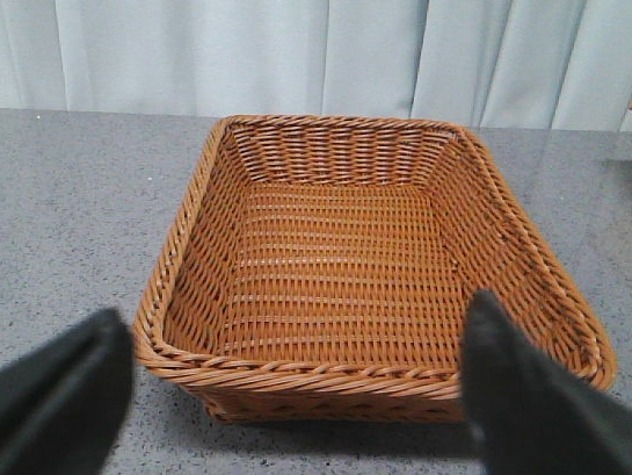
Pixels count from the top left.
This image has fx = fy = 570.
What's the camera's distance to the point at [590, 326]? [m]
0.303 meters
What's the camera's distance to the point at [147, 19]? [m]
0.650 meters
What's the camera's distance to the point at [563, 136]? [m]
0.726 meters
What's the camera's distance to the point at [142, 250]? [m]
0.453 meters
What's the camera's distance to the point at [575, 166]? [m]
0.643 meters
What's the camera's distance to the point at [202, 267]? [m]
0.369 meters
